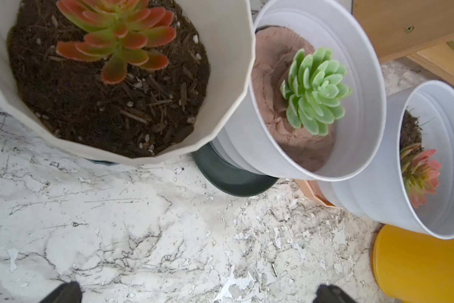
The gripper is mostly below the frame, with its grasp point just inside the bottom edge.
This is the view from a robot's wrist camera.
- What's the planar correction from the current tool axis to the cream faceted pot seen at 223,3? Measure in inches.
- 1 in right and 4 in up
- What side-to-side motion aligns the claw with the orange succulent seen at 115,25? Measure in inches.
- 2 in left
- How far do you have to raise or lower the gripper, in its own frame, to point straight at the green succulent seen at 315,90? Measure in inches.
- 2 in up
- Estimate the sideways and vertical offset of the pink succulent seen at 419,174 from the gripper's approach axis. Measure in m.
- 0.21 m right and 0.03 m down
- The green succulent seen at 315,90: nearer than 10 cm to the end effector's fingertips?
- no
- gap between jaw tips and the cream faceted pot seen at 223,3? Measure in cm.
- ~16 cm
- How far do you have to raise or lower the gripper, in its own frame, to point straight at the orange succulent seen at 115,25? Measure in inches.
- 3 in up
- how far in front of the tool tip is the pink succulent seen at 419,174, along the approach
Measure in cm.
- ~14 cm
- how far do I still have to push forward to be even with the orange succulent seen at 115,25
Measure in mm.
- ~88 mm
